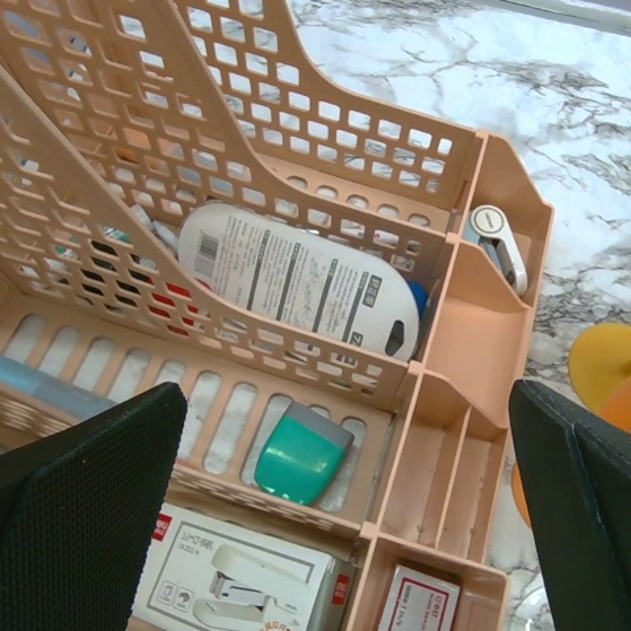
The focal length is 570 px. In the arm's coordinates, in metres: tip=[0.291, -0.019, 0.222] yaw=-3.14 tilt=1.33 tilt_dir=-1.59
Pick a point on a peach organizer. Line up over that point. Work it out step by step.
Peach organizer: pixel (17, 117)
Spot straight below the gripper: (320, 507)
Gap right in the image ≈ -0.110 m
Gap up in the image ≈ 0.094 m
Image right, in the arm's axes = (cos(yaw), sin(yaw)) = (cos(-3.14), sin(-3.14)) = (-1.000, -0.002)
Image up, in the arm's axes = (-sin(yaw), cos(yaw)) = (0.002, -1.000)
Move = gap right * image right + gap up * image up = -0.110 * (-1.000, -0.002) + 0.094 * (0.002, -1.000) = (0.110, -0.094) m
Goal = tip + move = (0.291, -0.019) + (0.110, -0.094) = (0.401, -0.113) m
Length of the move = sqrt(0.110^2 + (-0.094)^2) = 0.145 m
Lined up before the move (within 0.02 m)? 0.145 >= 0.02, so no
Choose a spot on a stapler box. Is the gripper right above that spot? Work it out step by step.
Stapler box: pixel (230, 579)
Spot straight below the gripper: (320, 507)
Gap right in the image ≈ -0.041 m
Gap up in the image ≈ -0.040 m
Image right, in the arm's axes = (cos(yaw), sin(yaw)) = (cos(-3.14), sin(-3.14)) = (-1.000, -0.002)
Image up, in the arm's axes = (-sin(yaw), cos(yaw)) = (0.002, -1.000)
Move = gap right * image right + gap up * image up = -0.041 * (-1.000, -0.002) + (-0.040) * (0.002, -1.000) = (0.041, 0.040) m
Goal = tip + move = (0.291, -0.019) + (0.041, 0.040) = (0.332, 0.021) m
Length of the move = sqrt(0.041^2 + 0.040^2) = 0.057 m
Lined up (within 0.02 m)? 0.057 >= 0.02, so no
